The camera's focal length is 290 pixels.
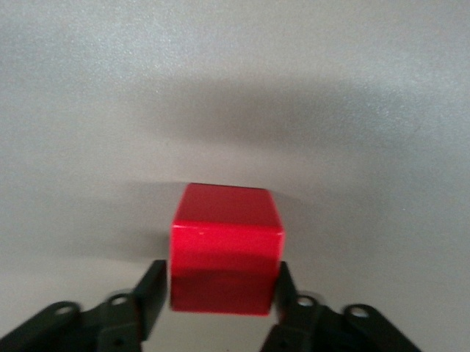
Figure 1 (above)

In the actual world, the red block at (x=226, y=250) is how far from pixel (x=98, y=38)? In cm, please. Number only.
12.1
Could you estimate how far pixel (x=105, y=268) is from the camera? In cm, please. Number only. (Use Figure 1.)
18.4
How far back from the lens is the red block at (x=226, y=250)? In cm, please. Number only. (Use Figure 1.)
12.5
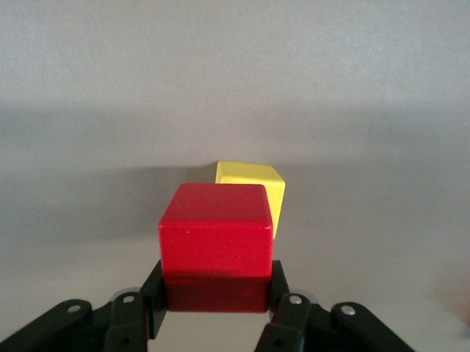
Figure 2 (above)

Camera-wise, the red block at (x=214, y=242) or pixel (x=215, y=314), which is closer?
red block at (x=214, y=242)
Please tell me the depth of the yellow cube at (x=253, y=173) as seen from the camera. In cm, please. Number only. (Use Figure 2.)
23.0
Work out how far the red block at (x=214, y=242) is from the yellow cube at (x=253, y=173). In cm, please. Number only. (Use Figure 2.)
11.5
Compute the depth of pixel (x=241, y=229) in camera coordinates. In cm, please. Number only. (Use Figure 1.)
12.2
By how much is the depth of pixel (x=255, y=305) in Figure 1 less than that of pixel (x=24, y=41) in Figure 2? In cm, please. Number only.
8.0
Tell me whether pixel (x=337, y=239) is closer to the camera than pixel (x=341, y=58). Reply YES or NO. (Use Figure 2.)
NO
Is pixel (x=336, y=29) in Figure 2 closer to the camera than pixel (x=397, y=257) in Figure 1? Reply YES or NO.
NO
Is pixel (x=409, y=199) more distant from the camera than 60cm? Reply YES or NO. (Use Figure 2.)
NO
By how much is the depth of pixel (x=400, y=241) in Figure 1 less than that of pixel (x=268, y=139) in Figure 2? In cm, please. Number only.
7.3
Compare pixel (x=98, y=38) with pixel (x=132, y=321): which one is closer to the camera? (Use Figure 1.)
pixel (x=132, y=321)
